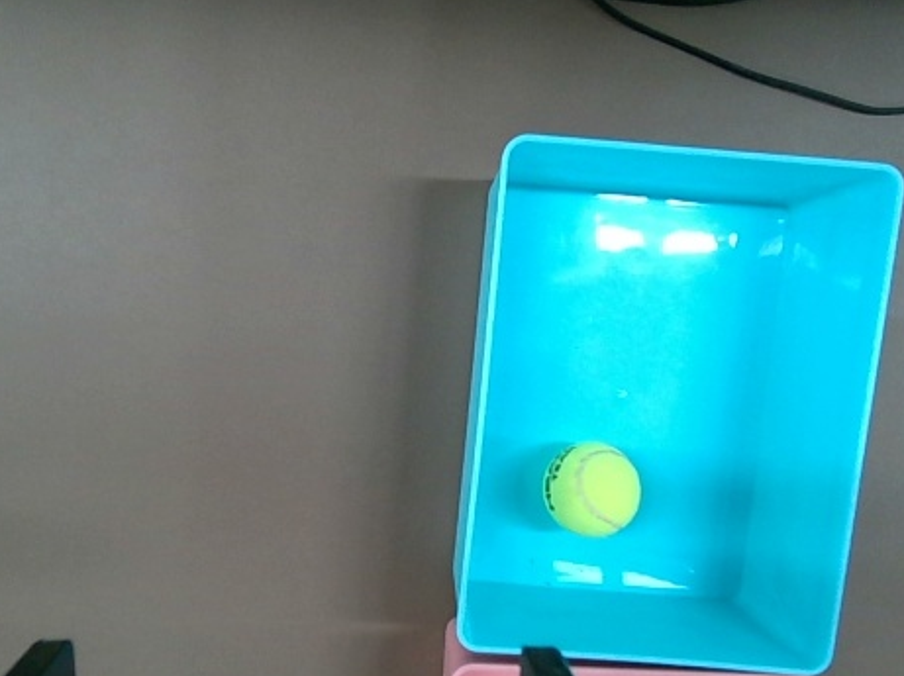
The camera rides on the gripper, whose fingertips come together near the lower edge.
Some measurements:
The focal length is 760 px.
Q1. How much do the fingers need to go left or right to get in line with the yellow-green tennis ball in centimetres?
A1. The lateral offset of the yellow-green tennis ball from the gripper fingertips is 17.2 cm right.

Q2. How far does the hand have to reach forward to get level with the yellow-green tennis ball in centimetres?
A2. In the gripper's forward direction, the gap from the tips to the yellow-green tennis ball measures 33.8 cm.

